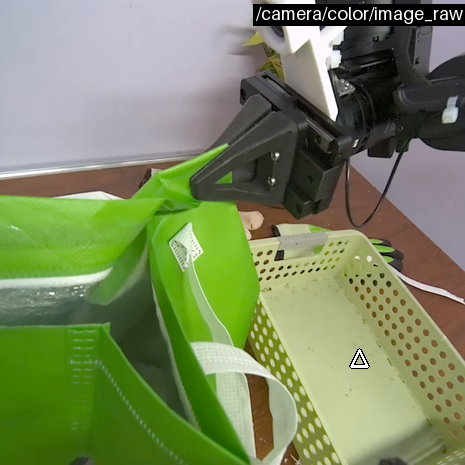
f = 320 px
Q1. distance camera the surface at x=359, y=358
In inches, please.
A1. 17 inches

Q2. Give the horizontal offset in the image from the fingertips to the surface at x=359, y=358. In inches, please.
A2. Right: 7 inches

